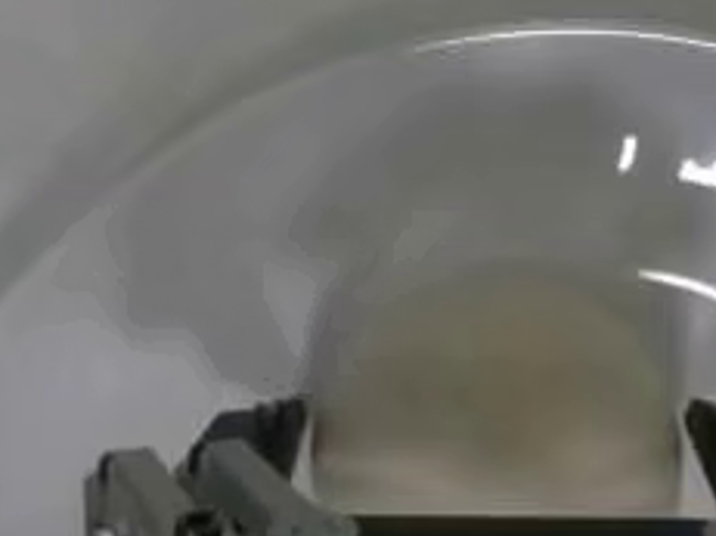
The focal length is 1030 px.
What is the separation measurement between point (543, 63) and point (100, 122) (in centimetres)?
10.6

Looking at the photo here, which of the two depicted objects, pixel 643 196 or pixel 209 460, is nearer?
pixel 209 460

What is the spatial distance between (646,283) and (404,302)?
5.6cm

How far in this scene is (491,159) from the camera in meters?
0.231

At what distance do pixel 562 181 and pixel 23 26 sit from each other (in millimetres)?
134

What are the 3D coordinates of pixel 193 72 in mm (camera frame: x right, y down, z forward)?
(-39, -47, 249)

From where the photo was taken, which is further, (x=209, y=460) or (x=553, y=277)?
(x=553, y=277)

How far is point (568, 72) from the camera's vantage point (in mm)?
226

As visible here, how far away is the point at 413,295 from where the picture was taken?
0.235 metres

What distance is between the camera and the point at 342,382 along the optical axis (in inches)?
9.31

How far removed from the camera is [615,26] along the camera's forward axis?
22.4 centimetres

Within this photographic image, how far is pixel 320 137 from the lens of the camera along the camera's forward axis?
229 mm

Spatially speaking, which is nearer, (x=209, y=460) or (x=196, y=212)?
(x=209, y=460)

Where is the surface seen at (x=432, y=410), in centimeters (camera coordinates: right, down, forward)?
(1.7, 3.2, 23.6)

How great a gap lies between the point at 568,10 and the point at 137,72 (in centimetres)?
10.5

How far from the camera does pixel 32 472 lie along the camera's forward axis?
229 mm

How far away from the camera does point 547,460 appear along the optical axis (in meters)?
0.235

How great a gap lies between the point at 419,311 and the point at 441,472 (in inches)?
1.44

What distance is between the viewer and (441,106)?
0.228m

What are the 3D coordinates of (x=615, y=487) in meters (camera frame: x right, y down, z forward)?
(0.059, 0.050, 0.234)

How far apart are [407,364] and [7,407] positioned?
0.086m
